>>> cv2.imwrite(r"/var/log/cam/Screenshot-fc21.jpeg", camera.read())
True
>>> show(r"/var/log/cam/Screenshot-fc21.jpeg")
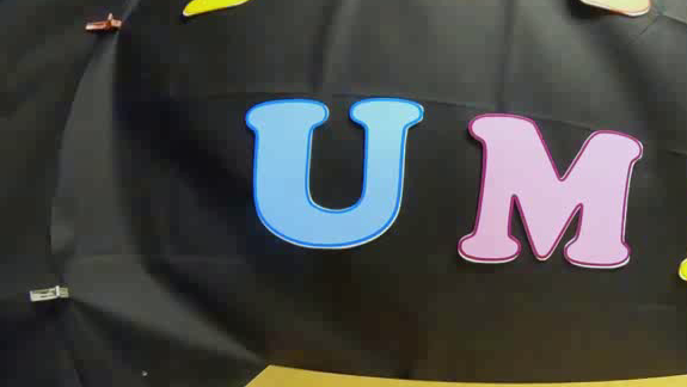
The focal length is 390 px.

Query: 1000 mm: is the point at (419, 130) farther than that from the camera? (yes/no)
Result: no
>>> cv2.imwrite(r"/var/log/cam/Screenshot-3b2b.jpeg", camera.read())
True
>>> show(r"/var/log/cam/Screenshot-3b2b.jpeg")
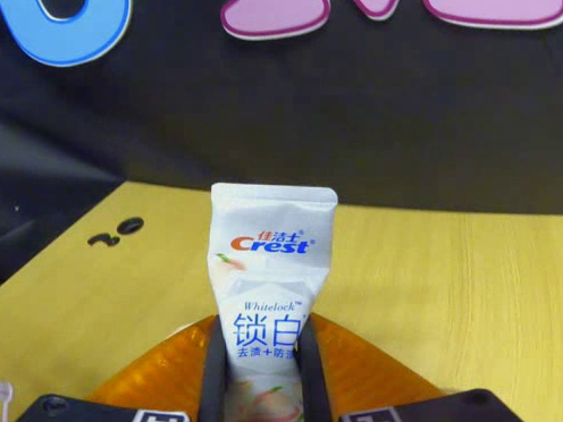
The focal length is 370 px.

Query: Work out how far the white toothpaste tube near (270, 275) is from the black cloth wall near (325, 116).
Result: 332 mm
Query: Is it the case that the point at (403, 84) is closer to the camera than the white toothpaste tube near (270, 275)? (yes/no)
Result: no
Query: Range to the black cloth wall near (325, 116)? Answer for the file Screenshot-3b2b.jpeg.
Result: 421 mm
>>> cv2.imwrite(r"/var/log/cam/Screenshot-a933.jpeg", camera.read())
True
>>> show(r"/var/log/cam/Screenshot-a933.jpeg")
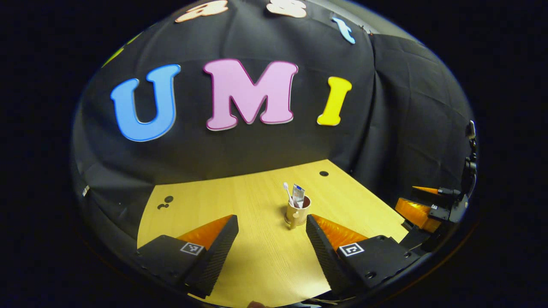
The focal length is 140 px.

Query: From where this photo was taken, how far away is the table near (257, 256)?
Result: 314 mm
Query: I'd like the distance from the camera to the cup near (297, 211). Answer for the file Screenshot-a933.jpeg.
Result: 389 mm
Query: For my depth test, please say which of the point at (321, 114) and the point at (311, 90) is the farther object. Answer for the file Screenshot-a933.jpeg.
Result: the point at (321, 114)
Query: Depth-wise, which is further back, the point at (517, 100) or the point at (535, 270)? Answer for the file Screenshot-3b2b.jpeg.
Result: the point at (535, 270)
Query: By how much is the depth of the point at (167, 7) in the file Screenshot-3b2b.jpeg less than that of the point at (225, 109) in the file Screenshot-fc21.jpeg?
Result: 387 mm
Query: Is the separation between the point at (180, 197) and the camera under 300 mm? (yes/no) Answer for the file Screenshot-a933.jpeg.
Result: no
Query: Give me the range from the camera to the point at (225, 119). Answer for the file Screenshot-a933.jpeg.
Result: 479 mm
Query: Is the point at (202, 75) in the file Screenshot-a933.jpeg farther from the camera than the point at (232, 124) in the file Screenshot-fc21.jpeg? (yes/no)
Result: no
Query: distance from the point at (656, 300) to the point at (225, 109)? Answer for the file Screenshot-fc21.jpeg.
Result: 998 mm
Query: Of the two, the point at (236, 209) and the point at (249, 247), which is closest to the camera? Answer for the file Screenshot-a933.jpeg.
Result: the point at (249, 247)
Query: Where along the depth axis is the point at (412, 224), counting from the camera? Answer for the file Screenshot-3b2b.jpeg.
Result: 505 mm
